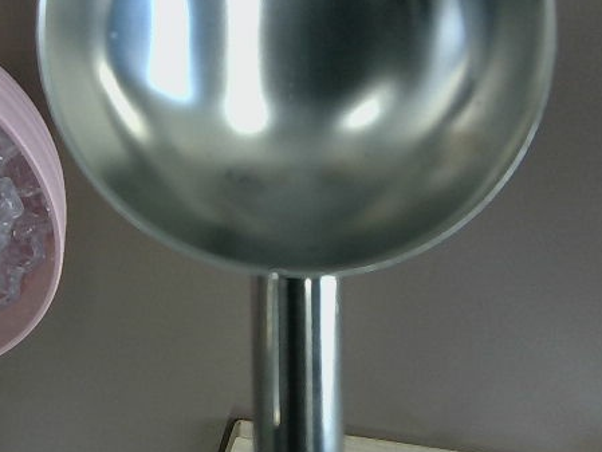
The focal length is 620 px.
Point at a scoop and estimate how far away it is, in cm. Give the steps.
Pixel: (296, 39)
Endpoints: (82, 166), (514, 166)
Size in pixels = 514 - 82 = 432 px
Real size: about 7.6 cm
Distance = focal length * real size / size in pixels = 620 * 7.6 / 432 = 10.9 cm
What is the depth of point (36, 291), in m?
0.336
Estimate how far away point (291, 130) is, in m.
0.114
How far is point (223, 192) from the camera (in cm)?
10.8
